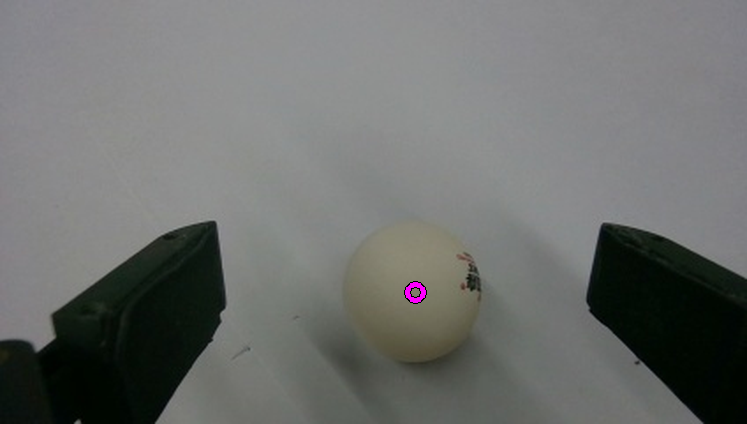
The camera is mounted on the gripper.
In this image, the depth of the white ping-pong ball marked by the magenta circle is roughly 9.6 centimeters.
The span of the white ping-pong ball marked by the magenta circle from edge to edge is 3.6 centimeters.
